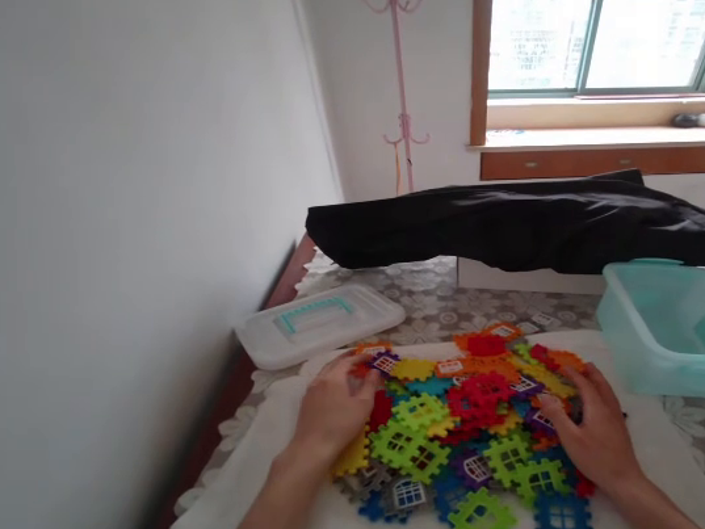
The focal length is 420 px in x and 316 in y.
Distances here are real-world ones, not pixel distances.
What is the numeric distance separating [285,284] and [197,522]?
51.8 centimetres

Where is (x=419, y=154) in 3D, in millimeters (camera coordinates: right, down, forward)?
(284, -612, 1733)

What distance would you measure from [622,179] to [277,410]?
75.2 cm

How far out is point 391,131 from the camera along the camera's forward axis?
167.3 centimetres

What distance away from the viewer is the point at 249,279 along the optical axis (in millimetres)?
855

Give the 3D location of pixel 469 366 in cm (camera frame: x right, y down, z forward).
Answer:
(15.3, 17.7, 52.0)

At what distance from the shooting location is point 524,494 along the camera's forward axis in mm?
380

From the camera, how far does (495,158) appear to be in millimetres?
1883

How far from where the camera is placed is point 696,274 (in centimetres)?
53.4

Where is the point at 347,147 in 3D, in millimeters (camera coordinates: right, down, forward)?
(-4, -643, 1791)

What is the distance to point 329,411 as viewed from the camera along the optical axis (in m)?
0.44

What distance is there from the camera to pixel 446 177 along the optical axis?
5.950 feet

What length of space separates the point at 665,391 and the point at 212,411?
1.953 ft

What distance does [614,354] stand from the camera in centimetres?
53.1

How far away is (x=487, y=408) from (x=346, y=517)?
192 millimetres

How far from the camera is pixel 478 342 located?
58.0 centimetres
